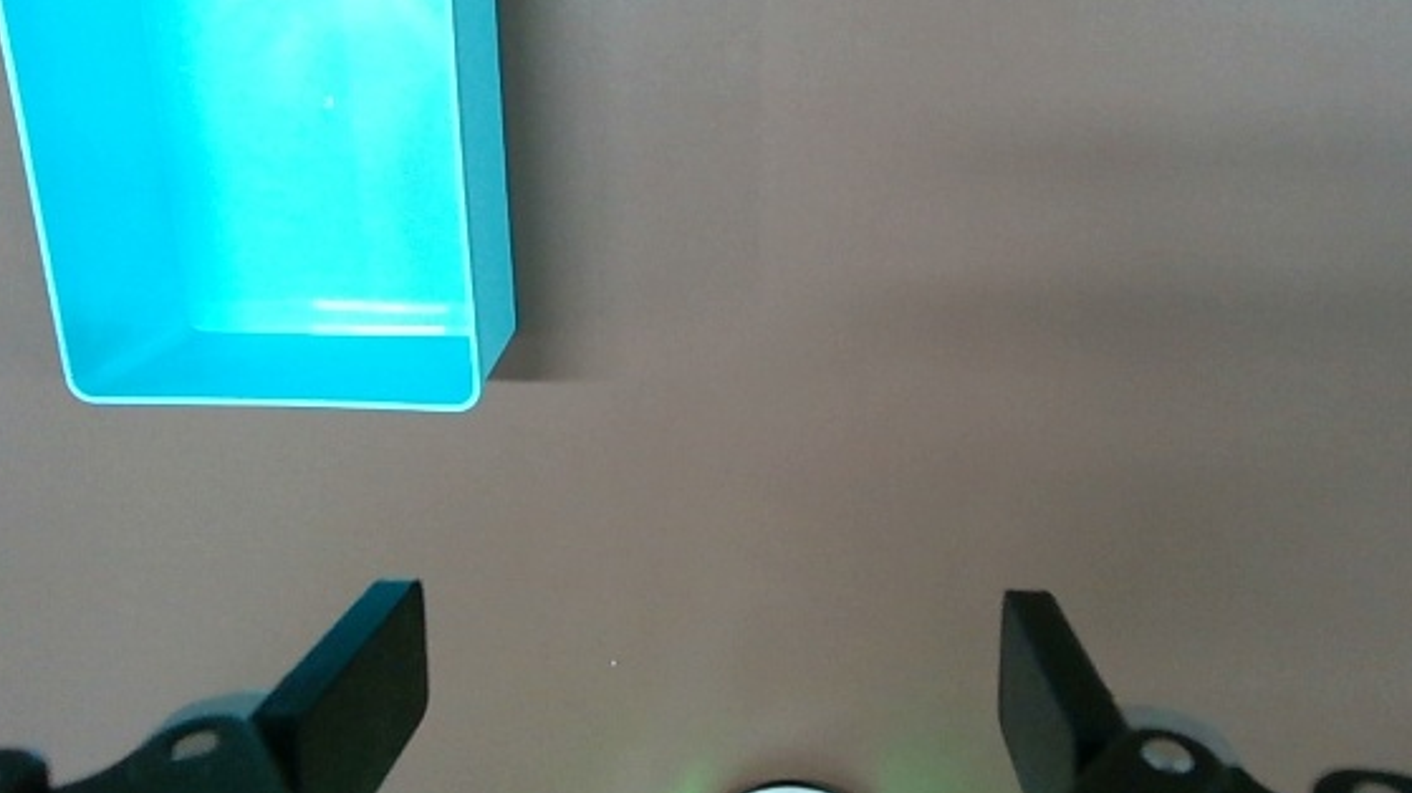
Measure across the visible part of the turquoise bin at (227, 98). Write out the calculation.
Actual size ≈ 25.8 cm
Endpoints: (15, 112), (499, 82)
Apparent size = sqrt((499 - 15)^2 + (112 - 82)^2) = 485 px
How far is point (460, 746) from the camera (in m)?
0.721
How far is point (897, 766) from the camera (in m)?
0.711
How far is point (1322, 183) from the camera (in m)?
0.594
